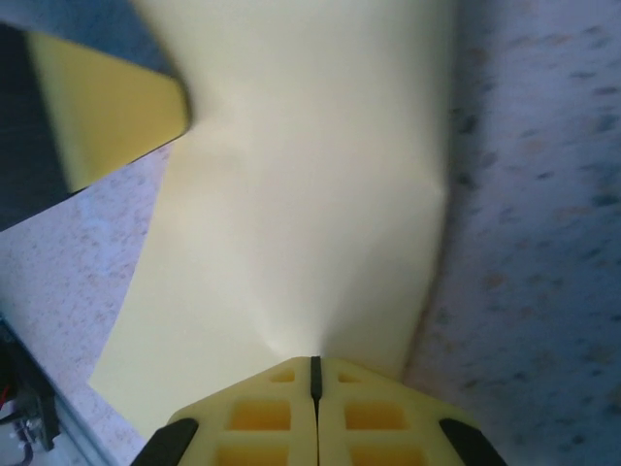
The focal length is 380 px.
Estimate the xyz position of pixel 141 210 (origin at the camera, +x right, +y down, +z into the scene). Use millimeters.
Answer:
(-67, -11, 149)

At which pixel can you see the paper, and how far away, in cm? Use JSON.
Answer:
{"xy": [301, 194], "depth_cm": 9.6}

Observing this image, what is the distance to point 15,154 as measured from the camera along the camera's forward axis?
0.083 m

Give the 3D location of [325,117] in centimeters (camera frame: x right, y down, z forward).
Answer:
(0.3, -2.7, 8.6)

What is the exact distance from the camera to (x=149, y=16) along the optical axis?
0.118 m

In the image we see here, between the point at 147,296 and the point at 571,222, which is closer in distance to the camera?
the point at 571,222

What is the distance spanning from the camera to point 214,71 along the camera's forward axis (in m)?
0.105

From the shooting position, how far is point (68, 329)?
241 mm

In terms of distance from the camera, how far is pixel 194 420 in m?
0.062

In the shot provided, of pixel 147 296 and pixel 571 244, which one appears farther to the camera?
pixel 147 296

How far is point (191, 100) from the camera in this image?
0.115 m

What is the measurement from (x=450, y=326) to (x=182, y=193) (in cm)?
9.3

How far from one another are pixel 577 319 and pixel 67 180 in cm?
11.1

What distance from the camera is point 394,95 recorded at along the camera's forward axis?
7.5 centimetres

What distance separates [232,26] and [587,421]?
116 mm

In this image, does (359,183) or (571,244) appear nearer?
(571,244)

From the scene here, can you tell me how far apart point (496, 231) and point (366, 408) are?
41 millimetres

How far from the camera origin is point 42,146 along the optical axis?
8.5 cm
